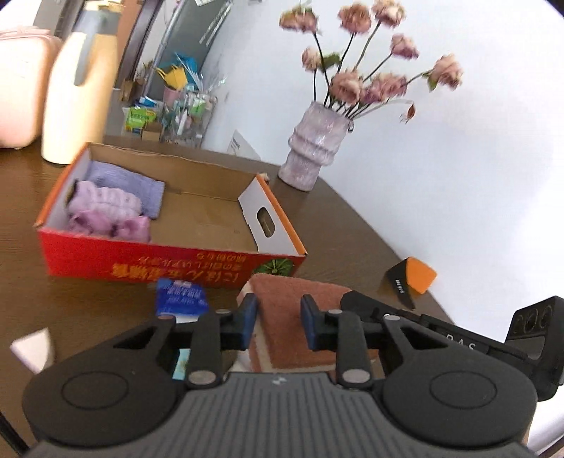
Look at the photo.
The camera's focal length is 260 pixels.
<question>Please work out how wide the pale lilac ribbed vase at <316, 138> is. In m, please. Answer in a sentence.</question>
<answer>Edge to edge, the pale lilac ribbed vase at <316, 138> spans 0.131m.</answer>
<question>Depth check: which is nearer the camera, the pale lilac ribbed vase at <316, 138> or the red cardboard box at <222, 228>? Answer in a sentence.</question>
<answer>Checking the pale lilac ribbed vase at <316, 138> against the red cardboard box at <222, 228>, the one with less depth is the red cardboard box.</answer>
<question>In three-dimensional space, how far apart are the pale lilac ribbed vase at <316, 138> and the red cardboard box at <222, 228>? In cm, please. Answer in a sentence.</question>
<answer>The pale lilac ribbed vase at <316, 138> and the red cardboard box at <222, 228> are 37.0cm apart.</answer>
